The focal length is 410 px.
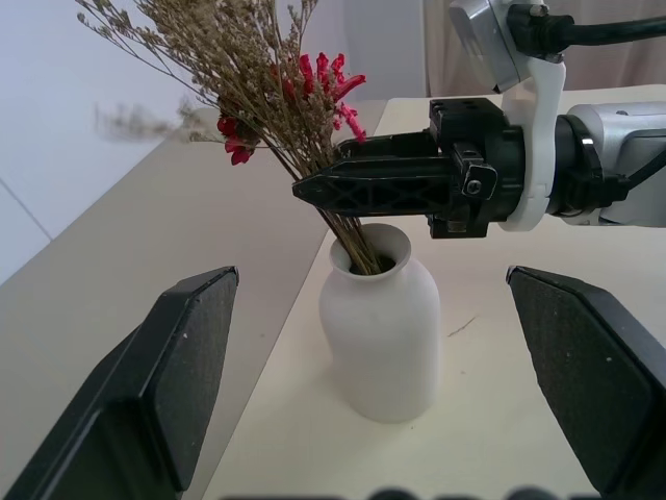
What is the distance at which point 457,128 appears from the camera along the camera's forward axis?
184 millimetres

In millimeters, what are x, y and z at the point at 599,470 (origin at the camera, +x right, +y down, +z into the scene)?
(46, 38, 70)

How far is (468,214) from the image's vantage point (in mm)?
188

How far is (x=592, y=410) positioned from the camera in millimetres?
71

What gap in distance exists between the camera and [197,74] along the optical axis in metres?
0.199

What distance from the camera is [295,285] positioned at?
422mm

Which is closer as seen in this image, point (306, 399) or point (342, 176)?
point (342, 176)

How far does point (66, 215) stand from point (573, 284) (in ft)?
2.220

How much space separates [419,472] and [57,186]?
0.593 m

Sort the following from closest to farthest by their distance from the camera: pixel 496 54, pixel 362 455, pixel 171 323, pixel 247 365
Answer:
1. pixel 171 323
2. pixel 496 54
3. pixel 362 455
4. pixel 247 365

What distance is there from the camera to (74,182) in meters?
0.602

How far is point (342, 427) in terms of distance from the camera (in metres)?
0.305

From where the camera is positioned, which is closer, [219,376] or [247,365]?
[219,376]

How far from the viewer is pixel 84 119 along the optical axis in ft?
1.996

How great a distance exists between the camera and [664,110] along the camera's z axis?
19.3 cm

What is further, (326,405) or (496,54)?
(326,405)

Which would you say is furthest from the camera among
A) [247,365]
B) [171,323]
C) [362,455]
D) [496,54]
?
[247,365]

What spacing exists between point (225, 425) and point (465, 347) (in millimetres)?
202

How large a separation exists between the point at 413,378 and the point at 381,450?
58mm

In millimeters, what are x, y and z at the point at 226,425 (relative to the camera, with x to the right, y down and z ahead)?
(-84, 138, 324)

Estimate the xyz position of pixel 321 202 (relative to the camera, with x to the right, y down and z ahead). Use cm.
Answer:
(-0.6, -2.3, 19.2)

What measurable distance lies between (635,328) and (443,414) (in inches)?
10.03

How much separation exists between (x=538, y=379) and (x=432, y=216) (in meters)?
0.114
